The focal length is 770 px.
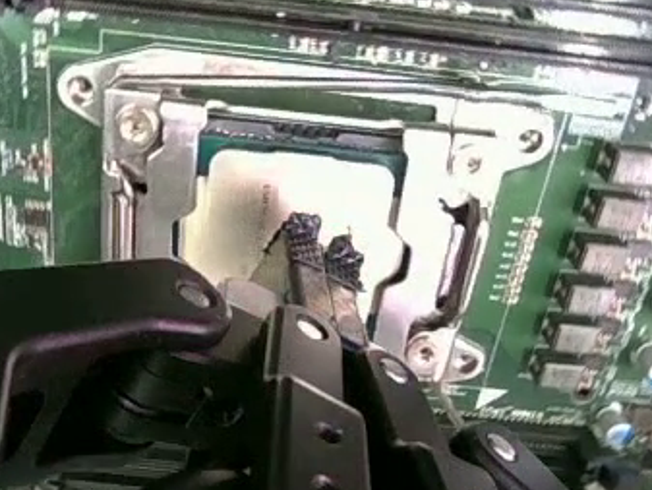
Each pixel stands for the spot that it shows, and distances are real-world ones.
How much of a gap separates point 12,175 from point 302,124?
0.064 m

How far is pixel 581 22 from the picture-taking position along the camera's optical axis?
0.518ft

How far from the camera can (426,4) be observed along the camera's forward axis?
0.508 ft

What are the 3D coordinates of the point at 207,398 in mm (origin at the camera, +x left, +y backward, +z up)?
(17, -108, -22)

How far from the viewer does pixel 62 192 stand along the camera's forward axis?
0.548ft

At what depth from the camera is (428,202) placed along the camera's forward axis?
0.163 metres

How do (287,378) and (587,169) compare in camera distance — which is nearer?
(287,378)

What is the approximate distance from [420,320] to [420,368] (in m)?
0.012

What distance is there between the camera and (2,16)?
15.1 centimetres

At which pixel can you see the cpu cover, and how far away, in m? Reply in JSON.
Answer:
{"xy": [478, 163], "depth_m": 0.165}

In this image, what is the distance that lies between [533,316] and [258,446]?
0.114 m

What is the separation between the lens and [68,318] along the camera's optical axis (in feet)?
0.297

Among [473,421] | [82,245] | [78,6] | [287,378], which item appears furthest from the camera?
[473,421]

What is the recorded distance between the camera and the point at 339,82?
160mm

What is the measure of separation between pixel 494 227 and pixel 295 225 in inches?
1.80

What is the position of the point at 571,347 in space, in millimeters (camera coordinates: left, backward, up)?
(-57, -183, -24)

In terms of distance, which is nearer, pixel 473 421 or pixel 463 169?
pixel 463 169

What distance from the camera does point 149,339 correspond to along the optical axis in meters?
0.100
